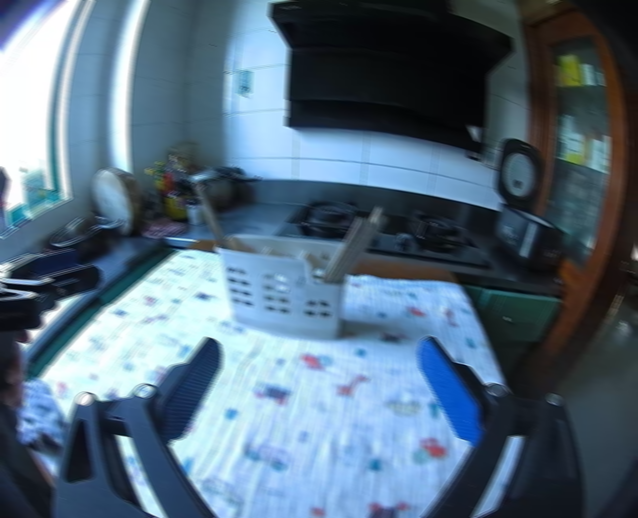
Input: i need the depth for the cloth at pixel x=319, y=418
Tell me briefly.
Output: It's roughly 26.0 cm from the lens.
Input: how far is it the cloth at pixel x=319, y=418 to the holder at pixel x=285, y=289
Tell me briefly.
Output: That's roughly 18.2 cm.
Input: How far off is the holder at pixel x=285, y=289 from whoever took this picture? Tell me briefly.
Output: 34.6 cm, roughly.
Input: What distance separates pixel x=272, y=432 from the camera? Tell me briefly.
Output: It's 23.9 cm away.
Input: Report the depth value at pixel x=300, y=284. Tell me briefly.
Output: Maybe 33.8 cm.
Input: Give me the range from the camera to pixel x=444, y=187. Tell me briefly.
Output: Looks like 101.1 cm.
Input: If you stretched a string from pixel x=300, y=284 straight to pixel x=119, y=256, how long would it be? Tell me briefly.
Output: Straight line: 74.9 cm.
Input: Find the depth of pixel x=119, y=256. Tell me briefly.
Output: 65.7 cm or so.
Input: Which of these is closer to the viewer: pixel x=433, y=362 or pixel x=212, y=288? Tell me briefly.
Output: Pixel x=433, y=362 is closest.
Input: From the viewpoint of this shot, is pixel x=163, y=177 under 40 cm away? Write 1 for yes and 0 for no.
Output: 0
